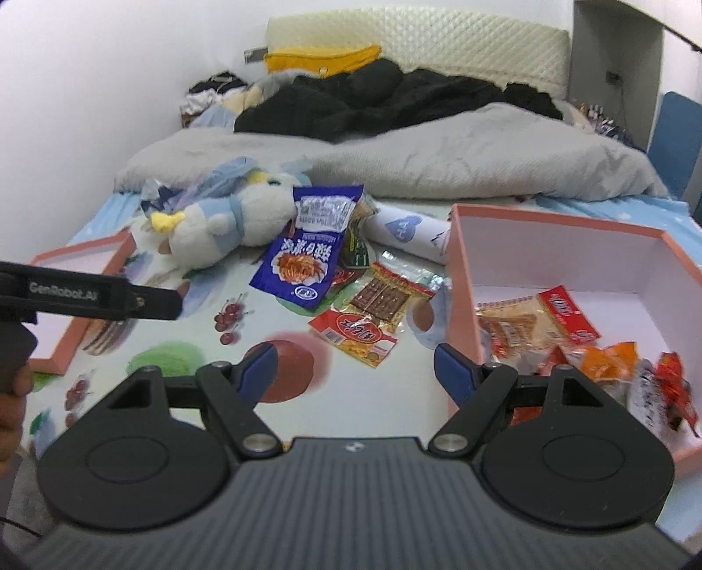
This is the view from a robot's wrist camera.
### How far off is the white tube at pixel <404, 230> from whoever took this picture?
0.444 m

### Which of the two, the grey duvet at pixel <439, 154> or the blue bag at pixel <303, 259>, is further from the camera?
The grey duvet

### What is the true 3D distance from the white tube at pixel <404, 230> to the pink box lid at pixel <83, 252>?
0.647 m

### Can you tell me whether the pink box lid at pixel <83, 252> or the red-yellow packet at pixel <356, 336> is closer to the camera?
The red-yellow packet

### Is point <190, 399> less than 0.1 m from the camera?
Yes

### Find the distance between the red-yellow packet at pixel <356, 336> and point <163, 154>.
0.741 m

